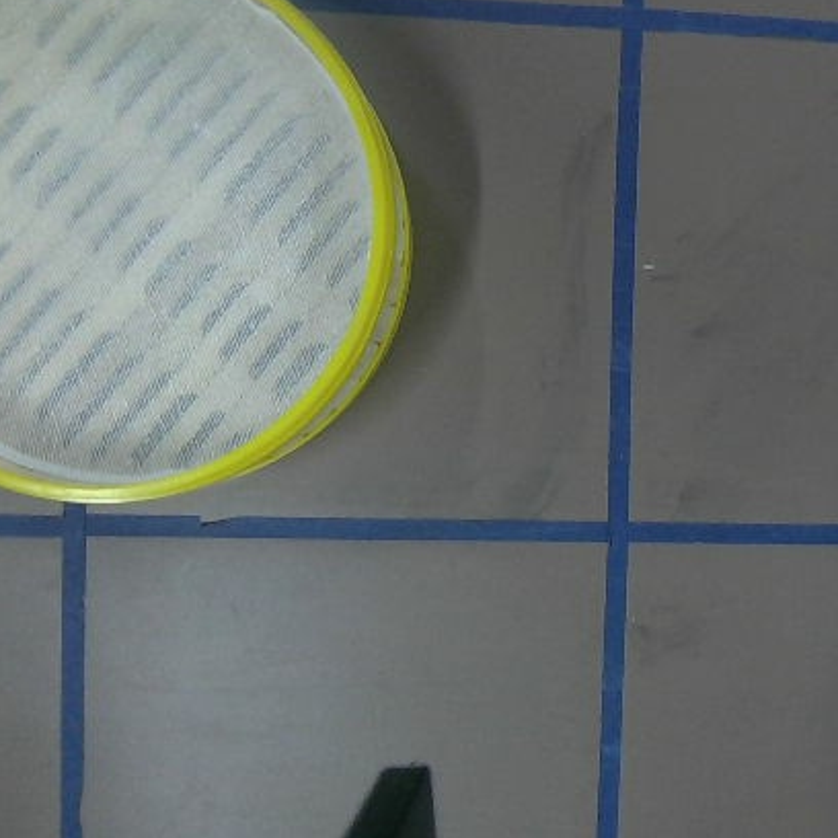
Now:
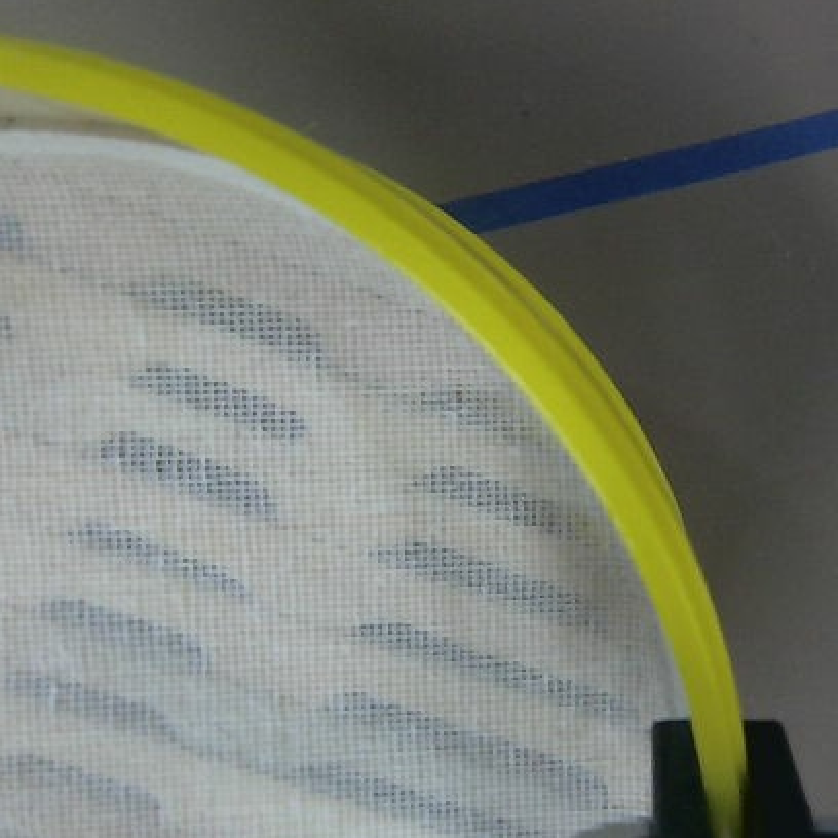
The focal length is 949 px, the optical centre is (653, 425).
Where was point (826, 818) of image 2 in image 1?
[483, 416]
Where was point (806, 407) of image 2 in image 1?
[534, 172]
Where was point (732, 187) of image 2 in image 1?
[524, 32]
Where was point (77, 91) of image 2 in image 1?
out of view
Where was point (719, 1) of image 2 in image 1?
out of view
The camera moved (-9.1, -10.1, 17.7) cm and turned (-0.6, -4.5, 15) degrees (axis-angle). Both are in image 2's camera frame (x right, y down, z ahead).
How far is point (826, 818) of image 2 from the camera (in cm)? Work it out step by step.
Match in image 1: (483, 416)
Lens distortion: small
With the camera's turn undone = (483, 416) rotated by (0.6, 4.5, -15) degrees = (560, 441)
Disparity in y = 441 − 818 = -377 px
Pixels from centre = 441 − 425 = 16 px
Depth = (focal length × move down − pixels from centre × move ahead) ÷ disparity = (949 × (-10.1) − 16 × 17.7) ÷ (-377) = (-9584.9 − 283.2) ÷ (-377) = -9868.1 ÷ (-377) = 26.2 cm
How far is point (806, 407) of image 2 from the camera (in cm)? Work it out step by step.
Match in image 1: (534, 172)
Lens distortion: small
With the camera's turn undone = (534, 172) rotated by (0.6, 4.5, -15) degrees = (546, 193)
Disparity in x = 546 − 806 = -260 px
Pixels from centre = 546 − 653 = -107 px
Depth = (focal length × move right − pixels from centre × move ahead) ÷ disparity = (949 × (-9.1) − (-107) × 17.7) ÷ (-260) = (-8635.9 − (-1893.9)) ÷ (-260) = -6742 ÷ (-260) = 25.9 cm
